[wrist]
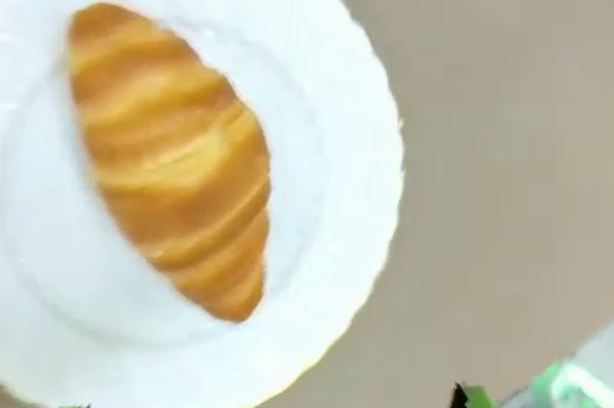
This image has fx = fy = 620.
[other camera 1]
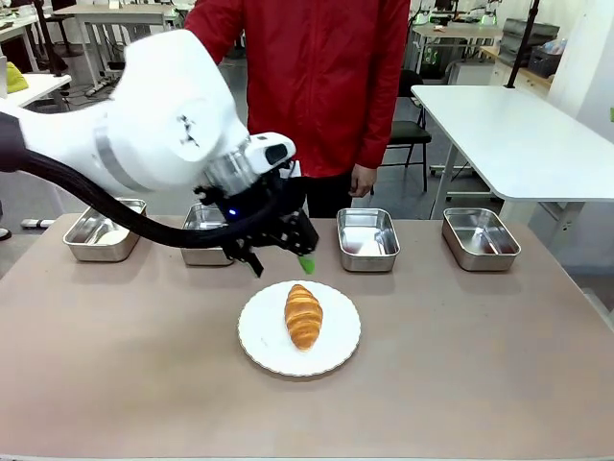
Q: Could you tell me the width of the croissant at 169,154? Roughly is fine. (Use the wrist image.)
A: 7 centimeters
